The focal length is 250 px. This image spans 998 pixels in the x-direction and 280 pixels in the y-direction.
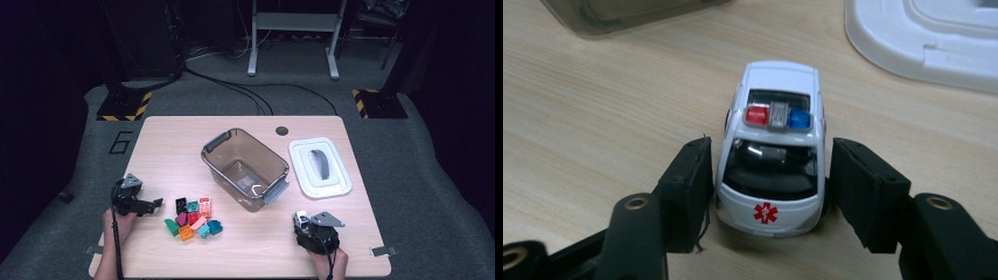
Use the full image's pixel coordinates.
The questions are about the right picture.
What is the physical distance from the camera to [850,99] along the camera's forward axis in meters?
0.136

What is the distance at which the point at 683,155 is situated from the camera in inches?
3.11

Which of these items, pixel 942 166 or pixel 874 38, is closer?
pixel 942 166

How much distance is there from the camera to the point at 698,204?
75mm

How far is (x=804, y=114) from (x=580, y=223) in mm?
99

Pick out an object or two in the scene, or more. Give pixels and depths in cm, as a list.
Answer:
- wooden table (590, 117): 13.0 cm
- small white toy ambulance (777, 98): 9.0 cm

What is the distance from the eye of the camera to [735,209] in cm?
8.0

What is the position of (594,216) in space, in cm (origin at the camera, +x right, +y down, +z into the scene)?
(-6.4, 3.2, 10.5)

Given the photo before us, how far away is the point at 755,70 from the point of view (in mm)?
97

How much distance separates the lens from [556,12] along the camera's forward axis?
0.478ft

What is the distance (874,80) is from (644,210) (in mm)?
136

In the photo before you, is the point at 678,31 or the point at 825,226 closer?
the point at 825,226

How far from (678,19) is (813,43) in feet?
0.303

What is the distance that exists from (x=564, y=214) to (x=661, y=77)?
8.2 cm

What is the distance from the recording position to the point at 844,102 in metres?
0.135

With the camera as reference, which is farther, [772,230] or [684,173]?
[772,230]

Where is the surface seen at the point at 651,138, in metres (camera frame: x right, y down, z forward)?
(-0.048, -0.001, 0.124)

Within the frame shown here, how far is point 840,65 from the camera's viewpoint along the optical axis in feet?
0.489
